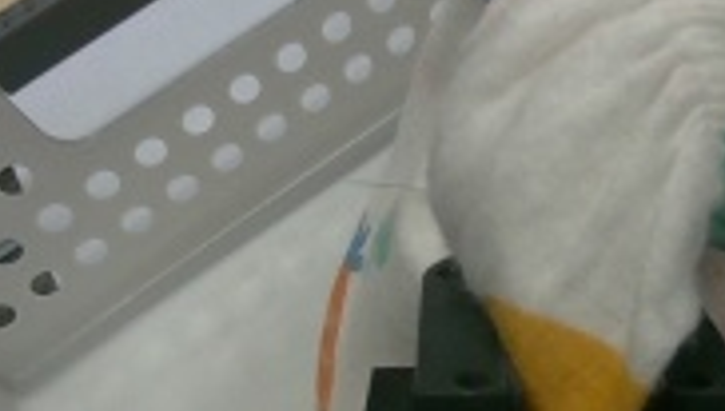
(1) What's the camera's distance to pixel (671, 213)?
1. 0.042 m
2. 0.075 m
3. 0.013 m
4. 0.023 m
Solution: 2.
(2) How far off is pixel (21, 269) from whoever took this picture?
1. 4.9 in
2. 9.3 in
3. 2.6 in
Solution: 2.
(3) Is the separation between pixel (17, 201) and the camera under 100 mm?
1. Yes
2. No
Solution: 2.
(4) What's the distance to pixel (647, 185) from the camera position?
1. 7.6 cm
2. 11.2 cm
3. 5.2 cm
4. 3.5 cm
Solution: 1.
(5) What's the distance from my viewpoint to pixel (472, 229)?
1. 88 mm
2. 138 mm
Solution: 1.
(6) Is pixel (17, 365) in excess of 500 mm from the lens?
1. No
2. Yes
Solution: 1.
